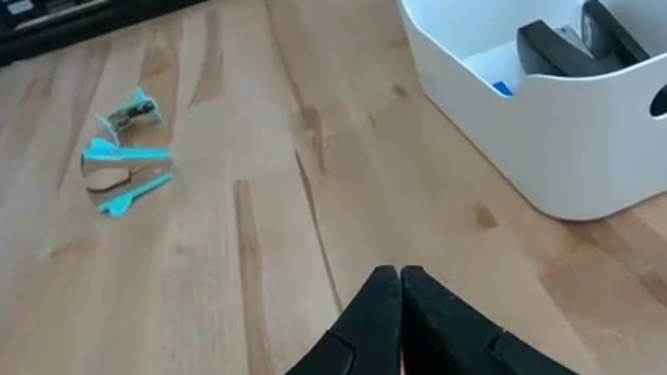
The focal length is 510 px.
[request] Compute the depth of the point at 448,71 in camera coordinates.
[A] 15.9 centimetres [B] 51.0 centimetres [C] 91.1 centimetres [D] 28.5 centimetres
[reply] [D]
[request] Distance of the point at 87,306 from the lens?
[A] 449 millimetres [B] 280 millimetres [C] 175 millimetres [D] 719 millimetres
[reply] [B]
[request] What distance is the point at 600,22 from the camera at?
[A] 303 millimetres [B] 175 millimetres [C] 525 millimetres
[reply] [A]
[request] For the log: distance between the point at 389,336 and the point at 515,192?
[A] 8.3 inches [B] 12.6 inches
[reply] [A]
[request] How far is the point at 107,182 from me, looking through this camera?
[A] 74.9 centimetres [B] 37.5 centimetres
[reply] [B]
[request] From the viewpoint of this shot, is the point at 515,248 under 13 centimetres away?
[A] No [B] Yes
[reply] [A]
